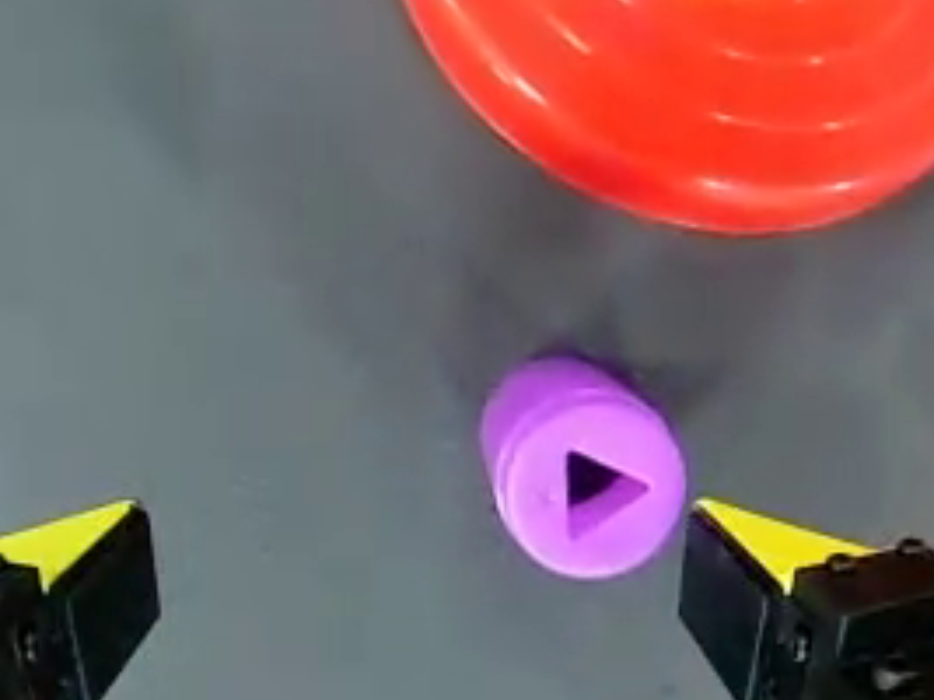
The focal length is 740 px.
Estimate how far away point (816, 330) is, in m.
0.160
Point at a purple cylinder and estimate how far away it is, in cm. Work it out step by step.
Pixel: (582, 463)
Edge pixels: (510, 535), (641, 404)
Apparent size = √((641 - 510)² + (535 - 404)²) = 185 px
True size ≈ 2.9 cm
Depth = focal length × true size / apparent size = 740 × 2.9 / 185 = 11.6 cm
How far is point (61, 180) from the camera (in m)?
0.174
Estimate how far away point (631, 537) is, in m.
0.109
